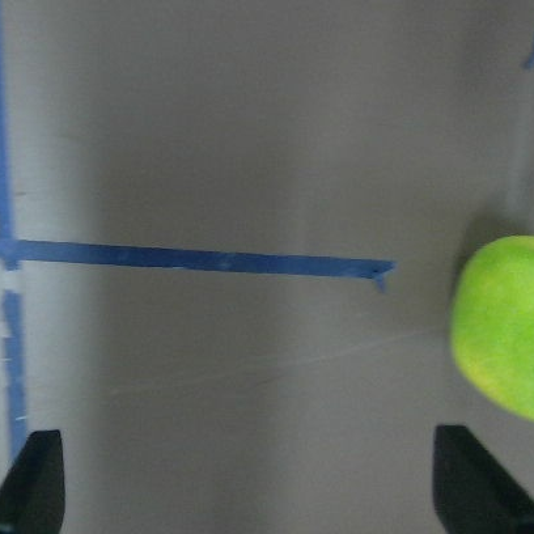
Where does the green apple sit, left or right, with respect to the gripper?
right
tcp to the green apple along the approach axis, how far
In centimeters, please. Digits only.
8.4
